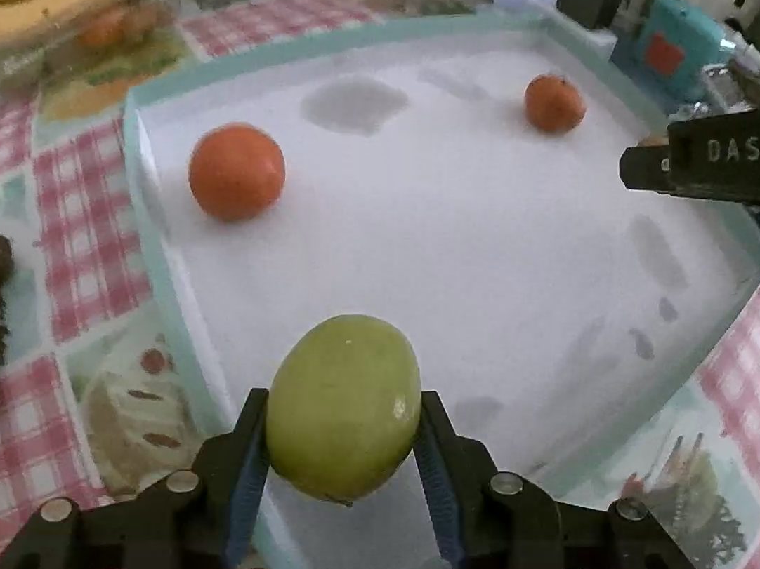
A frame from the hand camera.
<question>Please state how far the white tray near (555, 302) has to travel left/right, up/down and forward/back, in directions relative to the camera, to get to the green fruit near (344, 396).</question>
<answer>90mm to the left, 17mm down and 76mm back</answer>
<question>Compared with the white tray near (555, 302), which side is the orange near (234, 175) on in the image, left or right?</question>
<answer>left</answer>
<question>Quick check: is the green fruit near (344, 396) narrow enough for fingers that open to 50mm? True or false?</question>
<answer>true</answer>
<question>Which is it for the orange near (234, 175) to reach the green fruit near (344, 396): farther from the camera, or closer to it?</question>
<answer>closer</answer>
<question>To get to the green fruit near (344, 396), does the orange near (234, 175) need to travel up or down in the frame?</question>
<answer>down</answer>
